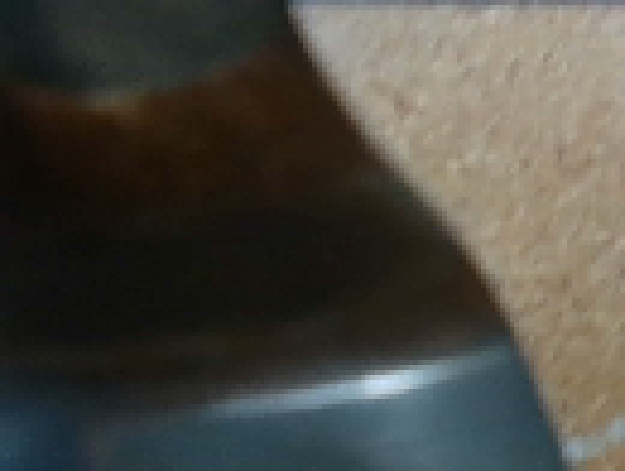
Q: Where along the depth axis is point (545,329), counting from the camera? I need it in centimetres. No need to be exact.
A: 23
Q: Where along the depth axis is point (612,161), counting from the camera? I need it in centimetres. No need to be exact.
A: 23
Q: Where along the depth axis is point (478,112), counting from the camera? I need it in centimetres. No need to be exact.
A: 23
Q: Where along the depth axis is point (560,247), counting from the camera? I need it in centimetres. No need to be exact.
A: 23
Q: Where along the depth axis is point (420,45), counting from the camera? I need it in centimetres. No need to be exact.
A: 23
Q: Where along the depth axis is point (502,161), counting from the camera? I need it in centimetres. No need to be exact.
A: 23
